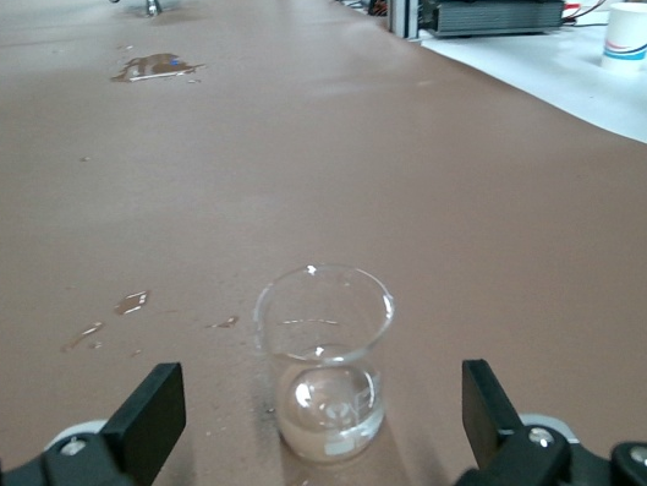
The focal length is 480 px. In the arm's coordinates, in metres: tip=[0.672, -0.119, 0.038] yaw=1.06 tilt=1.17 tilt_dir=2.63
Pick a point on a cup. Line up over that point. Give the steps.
Cup: at (323, 378)
Going straight down, the gripper lands at: (328, 430)
Offset right in the image ~ -0.004 m
Offset up in the image ~ 0.029 m
Image right, in the arm's axes = (cos(yaw), sin(yaw)) = (cos(1.06), sin(1.06)) = (0.489, 0.872)
Image up, in the arm's axes = (-sin(yaw), cos(yaw)) = (-0.872, 0.489)
Move = offset right * image right + offset up * image up = -0.004 * (0.489, 0.872) + 0.029 * (-0.872, 0.489) = (-0.027, 0.011) m
New position = tip + move = (0.672, -0.119) + (-0.027, 0.011) = (0.645, -0.108) m
Length of the move = sqrt((-0.027)**2 + 0.011**2) = 0.029 m
Lined up before moving (within 0.02 m)? 0.029 >= 0.02, so no
